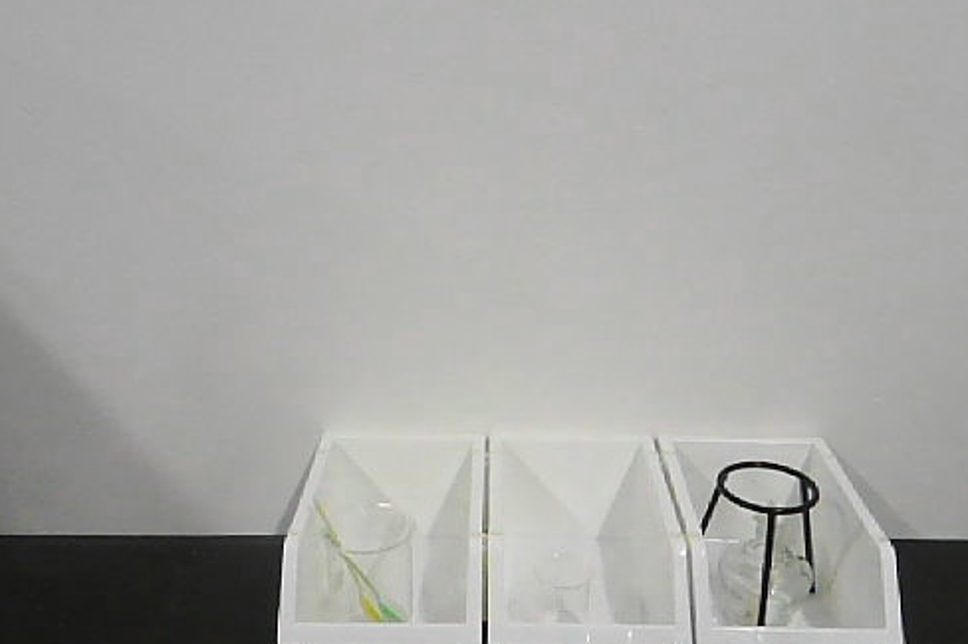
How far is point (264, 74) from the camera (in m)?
0.792
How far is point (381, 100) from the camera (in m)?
0.796
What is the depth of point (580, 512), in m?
0.938
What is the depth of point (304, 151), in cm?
81.4
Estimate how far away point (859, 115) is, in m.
0.805
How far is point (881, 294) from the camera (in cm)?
86.9
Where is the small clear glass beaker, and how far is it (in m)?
(560, 589), 0.867 m
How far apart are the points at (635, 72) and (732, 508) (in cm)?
40.5
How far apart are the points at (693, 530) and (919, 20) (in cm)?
44.1
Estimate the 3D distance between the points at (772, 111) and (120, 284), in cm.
58.0
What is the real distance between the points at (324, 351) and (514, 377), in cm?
17.6
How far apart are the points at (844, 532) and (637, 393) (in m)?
0.216
